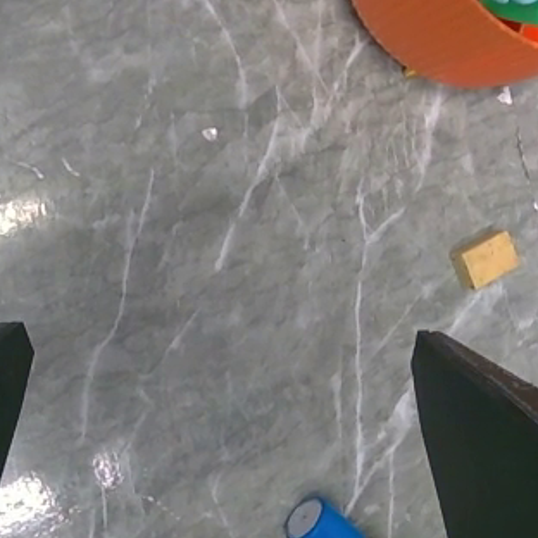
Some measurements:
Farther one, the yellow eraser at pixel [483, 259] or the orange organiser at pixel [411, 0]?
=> the yellow eraser
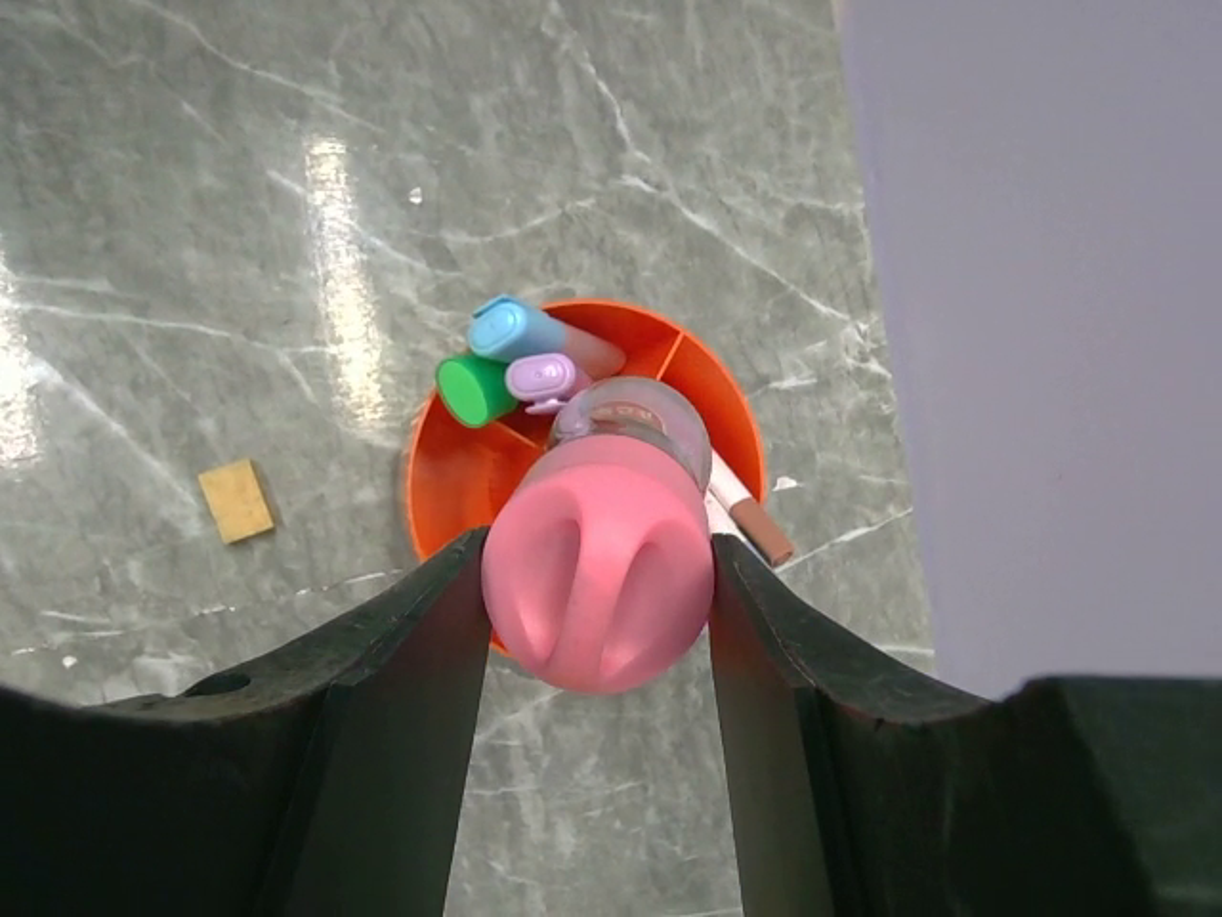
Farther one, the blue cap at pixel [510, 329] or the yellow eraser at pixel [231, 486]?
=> the yellow eraser
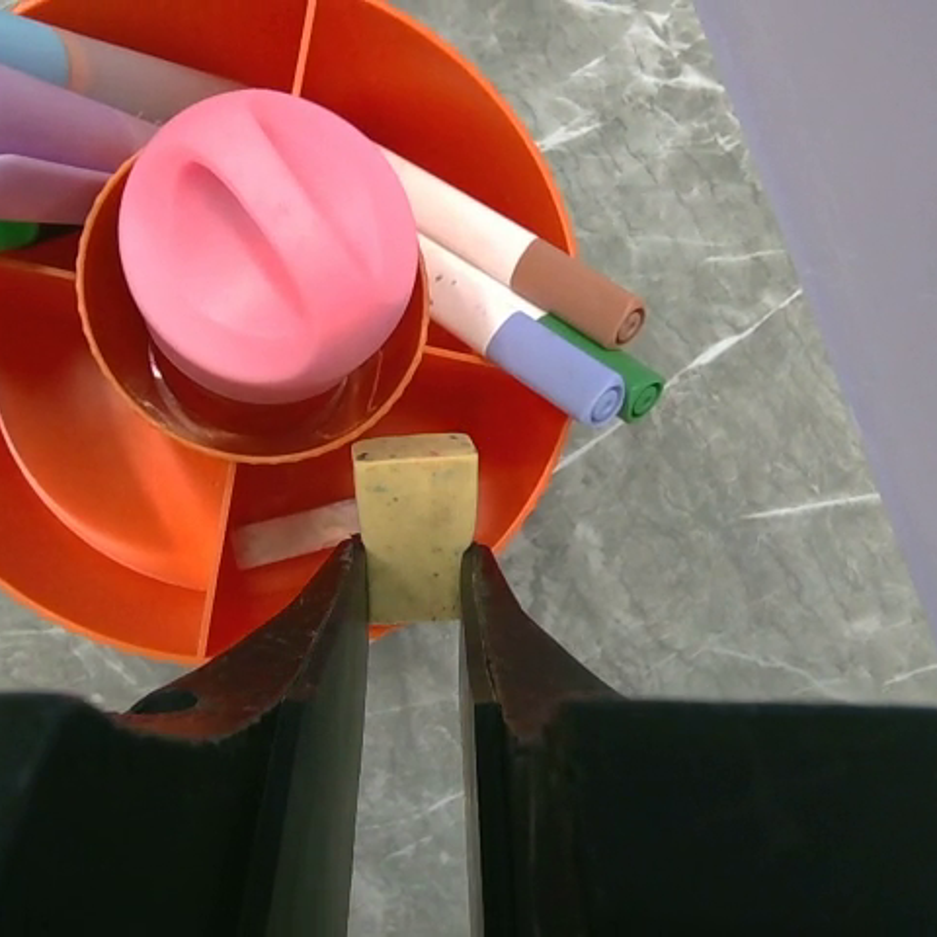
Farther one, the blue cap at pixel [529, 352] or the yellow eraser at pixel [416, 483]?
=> the blue cap
